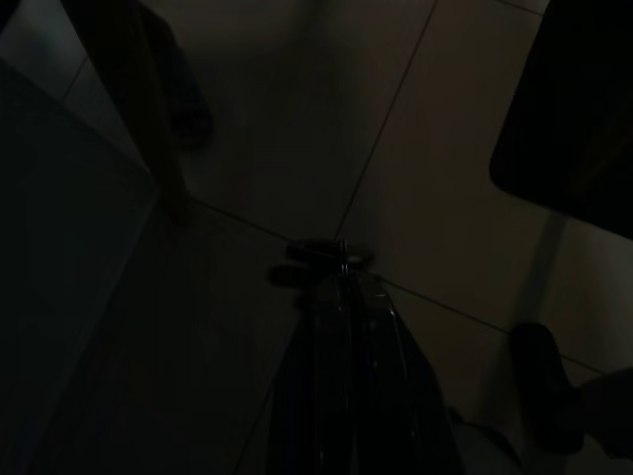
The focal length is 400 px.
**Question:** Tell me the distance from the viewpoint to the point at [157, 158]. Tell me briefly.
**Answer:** 0.440 m from the camera.

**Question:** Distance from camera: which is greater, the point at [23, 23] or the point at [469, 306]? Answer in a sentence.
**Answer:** My answer is the point at [23, 23].

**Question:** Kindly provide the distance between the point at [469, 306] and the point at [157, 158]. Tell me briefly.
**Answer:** 0.508 m

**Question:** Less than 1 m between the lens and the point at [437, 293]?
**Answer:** Yes.

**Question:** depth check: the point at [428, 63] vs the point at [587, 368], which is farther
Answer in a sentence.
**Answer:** I think the point at [428, 63].

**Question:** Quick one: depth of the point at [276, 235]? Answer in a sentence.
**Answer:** That's 0.656 m.

